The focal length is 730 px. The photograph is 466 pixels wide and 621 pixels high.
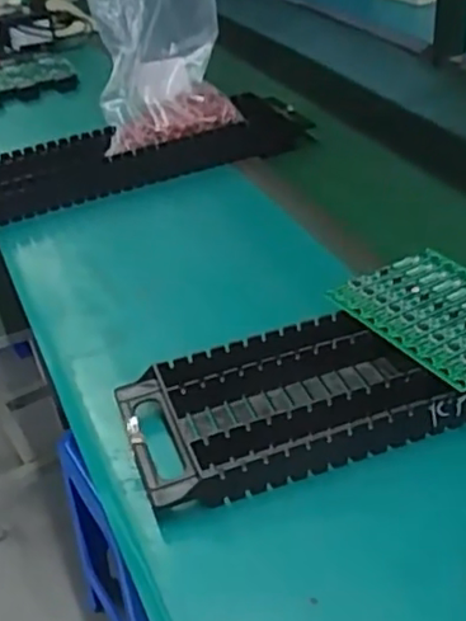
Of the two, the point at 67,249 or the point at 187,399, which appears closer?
the point at 187,399

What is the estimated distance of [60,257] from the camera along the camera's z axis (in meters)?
0.84

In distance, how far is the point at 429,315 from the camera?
57.5 cm

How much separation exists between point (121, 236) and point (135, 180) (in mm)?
129

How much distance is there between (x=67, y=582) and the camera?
1.43 meters

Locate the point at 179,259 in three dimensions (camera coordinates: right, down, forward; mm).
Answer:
(-55, -49, 793)

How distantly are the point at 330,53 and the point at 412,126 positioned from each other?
15.37 inches

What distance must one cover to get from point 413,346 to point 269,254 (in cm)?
25.5

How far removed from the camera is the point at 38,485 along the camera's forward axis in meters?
1.46

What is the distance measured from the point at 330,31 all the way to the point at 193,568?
49.63 inches

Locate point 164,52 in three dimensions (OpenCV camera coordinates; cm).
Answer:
(-8.4, -31.5, 100.3)

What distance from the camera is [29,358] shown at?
6.234 ft

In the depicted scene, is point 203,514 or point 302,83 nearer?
point 203,514

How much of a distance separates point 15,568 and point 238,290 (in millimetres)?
1013

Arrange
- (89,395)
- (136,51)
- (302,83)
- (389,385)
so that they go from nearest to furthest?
(389,385)
(89,395)
(136,51)
(302,83)

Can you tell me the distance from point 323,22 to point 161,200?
78.8cm

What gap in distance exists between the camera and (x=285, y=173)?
3.152 feet

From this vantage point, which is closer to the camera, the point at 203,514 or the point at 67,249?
the point at 203,514

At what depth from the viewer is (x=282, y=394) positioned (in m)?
0.58

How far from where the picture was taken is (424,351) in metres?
0.54

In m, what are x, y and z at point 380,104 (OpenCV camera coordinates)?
(0.217, -0.293, 1.133)

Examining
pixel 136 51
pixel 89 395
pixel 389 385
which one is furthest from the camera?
pixel 136 51

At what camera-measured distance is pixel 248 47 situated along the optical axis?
144.5 cm
